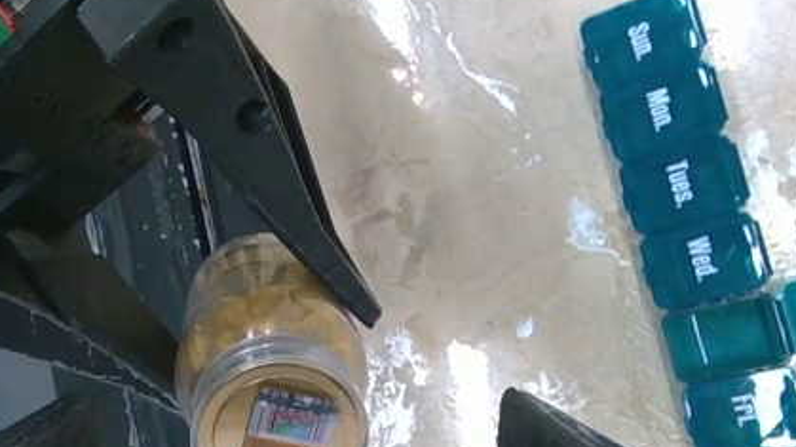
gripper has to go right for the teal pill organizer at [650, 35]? yes
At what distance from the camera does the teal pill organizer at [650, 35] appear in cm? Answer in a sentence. I'd estimate 27.2 cm.
